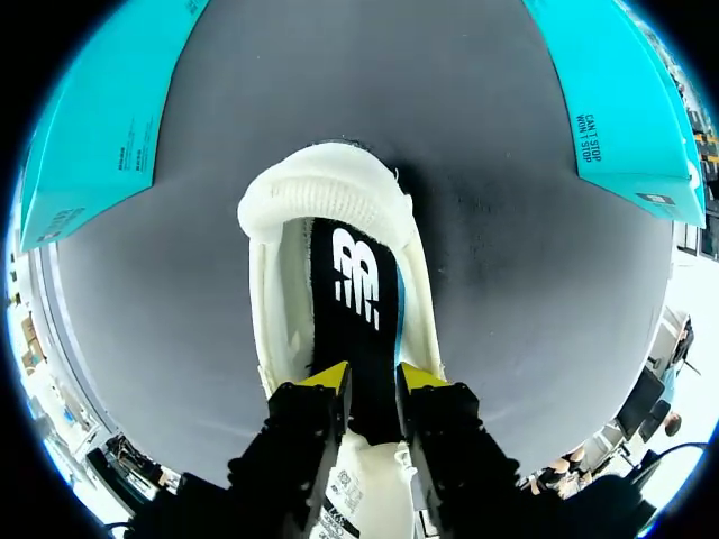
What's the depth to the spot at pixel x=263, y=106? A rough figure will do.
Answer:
around 13 cm
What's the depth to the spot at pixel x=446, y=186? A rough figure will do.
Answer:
around 16 cm
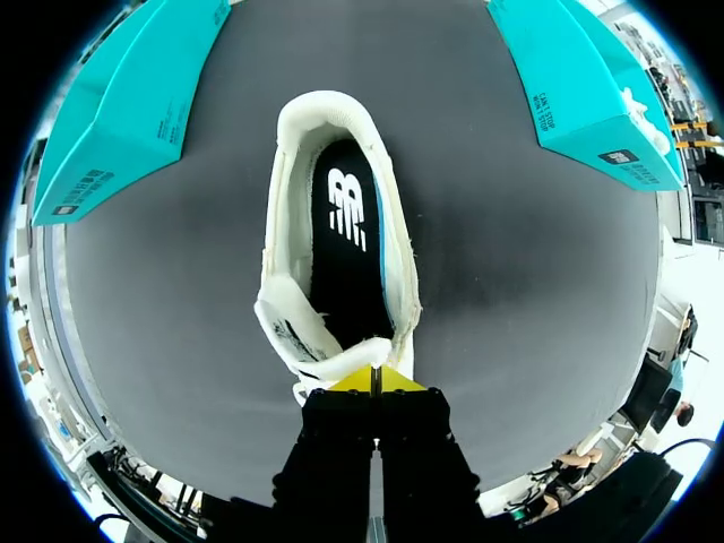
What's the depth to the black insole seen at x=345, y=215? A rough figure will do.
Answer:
around 16 cm
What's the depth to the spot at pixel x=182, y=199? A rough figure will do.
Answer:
around 18 cm
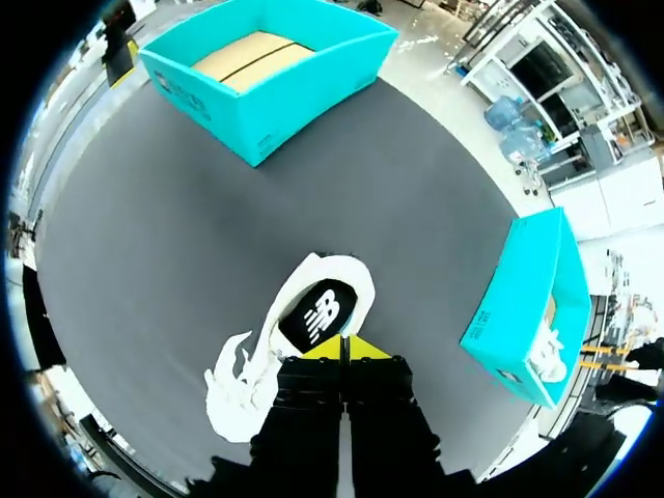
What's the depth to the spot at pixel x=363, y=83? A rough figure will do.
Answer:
around 31 cm
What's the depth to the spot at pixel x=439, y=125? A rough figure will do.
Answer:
around 36 cm
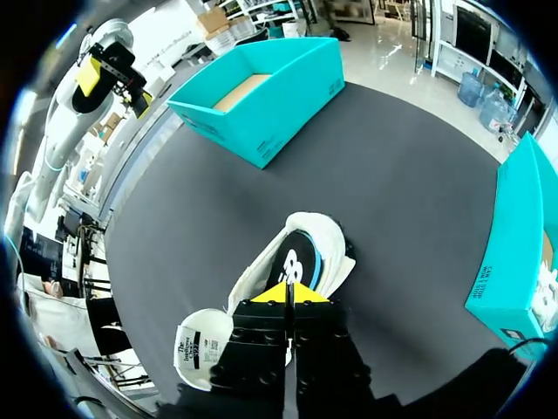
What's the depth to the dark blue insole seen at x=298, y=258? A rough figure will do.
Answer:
around 16 cm
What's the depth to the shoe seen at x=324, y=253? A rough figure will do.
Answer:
around 15 cm
